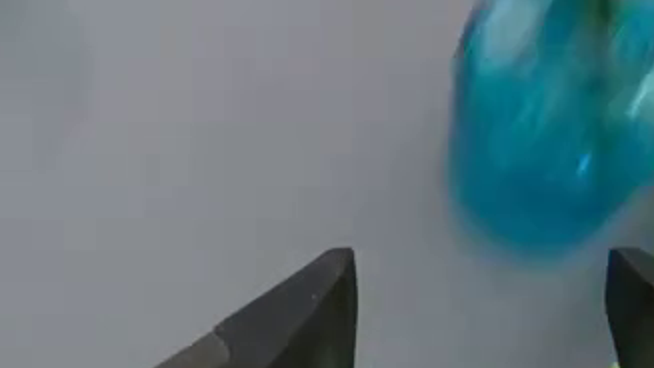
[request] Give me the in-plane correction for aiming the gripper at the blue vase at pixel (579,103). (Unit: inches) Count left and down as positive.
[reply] -1.1, -0.7
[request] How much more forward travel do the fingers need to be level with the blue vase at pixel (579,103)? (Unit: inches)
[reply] 2.1
